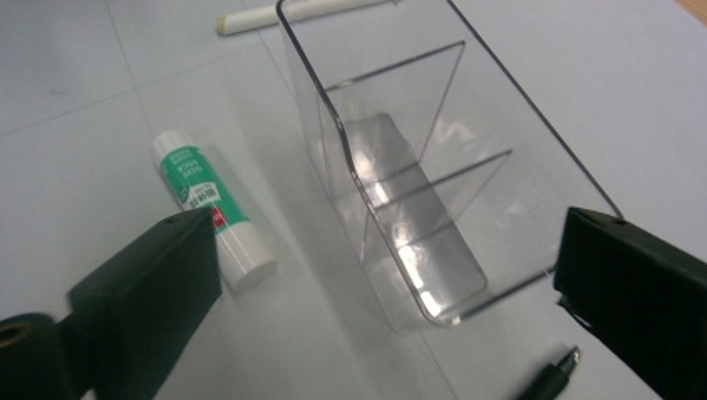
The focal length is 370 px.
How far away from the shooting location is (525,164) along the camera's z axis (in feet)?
0.740

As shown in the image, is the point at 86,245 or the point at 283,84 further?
the point at 283,84

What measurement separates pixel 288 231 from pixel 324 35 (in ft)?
0.489

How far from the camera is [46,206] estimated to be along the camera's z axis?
20.9 cm

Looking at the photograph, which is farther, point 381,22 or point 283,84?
point 381,22

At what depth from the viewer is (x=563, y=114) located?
24.1cm

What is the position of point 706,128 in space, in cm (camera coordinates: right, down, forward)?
(23.2, -4.7, 23.8)

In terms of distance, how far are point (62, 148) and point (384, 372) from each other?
0.233m

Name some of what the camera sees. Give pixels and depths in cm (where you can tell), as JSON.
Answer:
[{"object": "green-and-white glue stick", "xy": [203, 181], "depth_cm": 19.0}, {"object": "white stick", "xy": [309, 9]}, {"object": "clear plastic organiser", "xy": [401, 193]}]

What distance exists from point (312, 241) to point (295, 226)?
1.3 centimetres

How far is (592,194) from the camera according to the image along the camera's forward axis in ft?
0.717

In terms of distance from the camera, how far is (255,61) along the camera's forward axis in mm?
253

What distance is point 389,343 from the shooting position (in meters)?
0.184

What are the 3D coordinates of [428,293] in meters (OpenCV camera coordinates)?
(0.040, 0.050, 0.194)

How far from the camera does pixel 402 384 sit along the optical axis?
17.7 centimetres

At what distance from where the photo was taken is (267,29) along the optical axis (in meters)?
0.264

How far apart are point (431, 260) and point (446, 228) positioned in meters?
0.021

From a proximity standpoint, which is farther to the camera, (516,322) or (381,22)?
(381,22)
